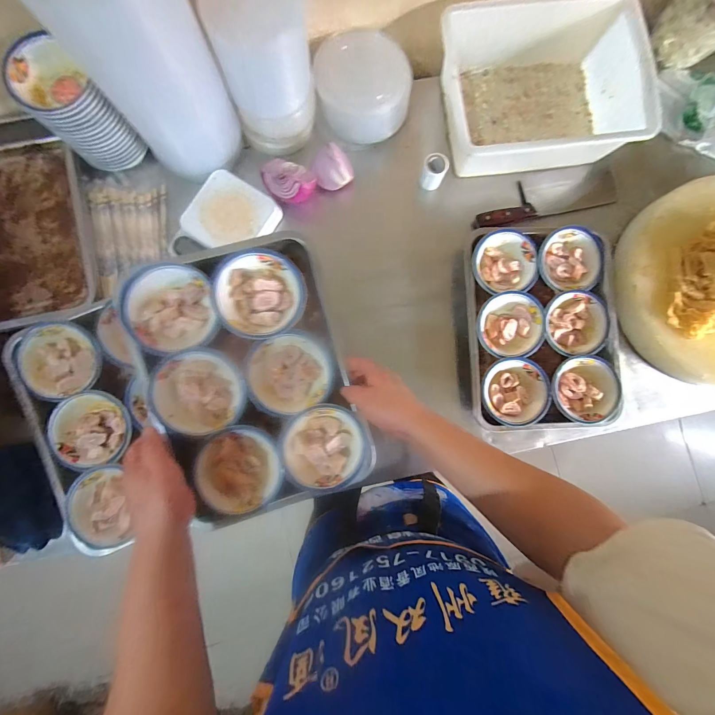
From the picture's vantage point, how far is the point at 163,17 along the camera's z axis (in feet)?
1.349

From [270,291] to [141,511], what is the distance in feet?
1.022

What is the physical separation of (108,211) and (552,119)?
906 mm

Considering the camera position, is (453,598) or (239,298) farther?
(239,298)

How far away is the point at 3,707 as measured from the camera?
110.1cm

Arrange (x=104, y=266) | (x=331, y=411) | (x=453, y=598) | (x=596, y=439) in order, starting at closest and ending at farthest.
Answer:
(x=453, y=598)
(x=331, y=411)
(x=104, y=266)
(x=596, y=439)

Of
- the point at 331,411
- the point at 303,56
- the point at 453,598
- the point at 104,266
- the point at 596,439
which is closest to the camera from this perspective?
the point at 453,598

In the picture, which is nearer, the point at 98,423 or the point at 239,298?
the point at 239,298

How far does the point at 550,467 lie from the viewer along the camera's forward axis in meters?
1.323

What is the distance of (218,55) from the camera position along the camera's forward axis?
1.567ft

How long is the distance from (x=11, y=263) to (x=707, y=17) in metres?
1.407

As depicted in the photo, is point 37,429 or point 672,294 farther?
point 672,294

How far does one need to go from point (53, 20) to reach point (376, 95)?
0.448m

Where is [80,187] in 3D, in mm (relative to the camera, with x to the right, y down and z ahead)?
(-508, -312, 579)

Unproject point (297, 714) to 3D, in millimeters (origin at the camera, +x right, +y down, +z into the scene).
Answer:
(-43, 255, 226)

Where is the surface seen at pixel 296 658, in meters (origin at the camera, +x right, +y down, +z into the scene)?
(-0.051, 0.252, 0.264)

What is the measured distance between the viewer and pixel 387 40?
0.529 metres

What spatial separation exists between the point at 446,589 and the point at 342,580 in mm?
114

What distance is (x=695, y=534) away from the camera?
10.41 inches

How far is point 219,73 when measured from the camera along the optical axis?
0.499 m

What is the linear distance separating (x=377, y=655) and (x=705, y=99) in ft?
3.739

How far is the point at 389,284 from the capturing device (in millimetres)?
620

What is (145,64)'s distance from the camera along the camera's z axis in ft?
1.452
